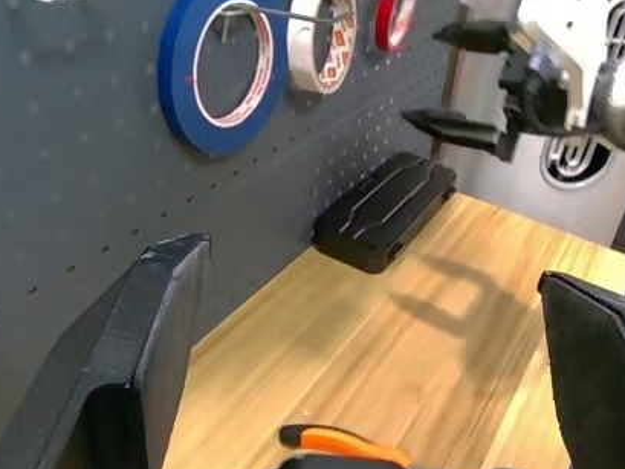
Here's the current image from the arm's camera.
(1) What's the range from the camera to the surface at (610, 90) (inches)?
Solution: 16.4 inches.
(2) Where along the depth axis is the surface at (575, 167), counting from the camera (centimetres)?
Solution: 99.4 centimetres.
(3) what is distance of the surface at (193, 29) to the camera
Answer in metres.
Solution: 0.338 metres.
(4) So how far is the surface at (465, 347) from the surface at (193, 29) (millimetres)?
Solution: 325 millimetres.
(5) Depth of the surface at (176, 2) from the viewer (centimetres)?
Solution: 33.3 centimetres.
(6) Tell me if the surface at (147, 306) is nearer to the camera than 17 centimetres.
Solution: Yes.
